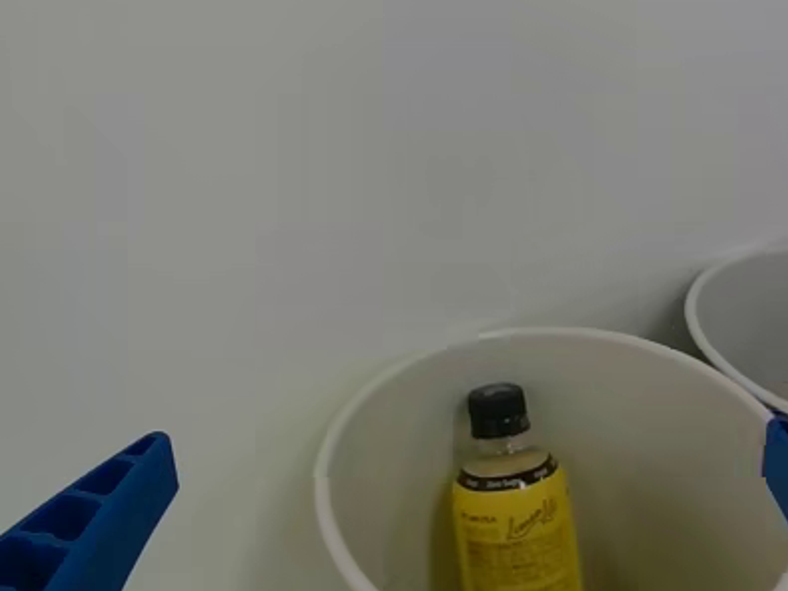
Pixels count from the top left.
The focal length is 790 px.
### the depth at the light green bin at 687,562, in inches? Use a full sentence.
The light green bin at 687,562 appears at a camera distance of 15.6 in.

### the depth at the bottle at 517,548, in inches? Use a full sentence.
The bottle at 517,548 appears at a camera distance of 14.9 in.

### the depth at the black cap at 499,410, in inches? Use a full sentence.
The black cap at 499,410 appears at a camera distance of 15.7 in.

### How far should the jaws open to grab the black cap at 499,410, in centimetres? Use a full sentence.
The width across the black cap at 499,410 works out to 3.0 cm.

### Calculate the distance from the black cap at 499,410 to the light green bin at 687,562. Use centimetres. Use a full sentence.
The black cap at 499,410 and the light green bin at 687,562 are 12.2 cm apart.

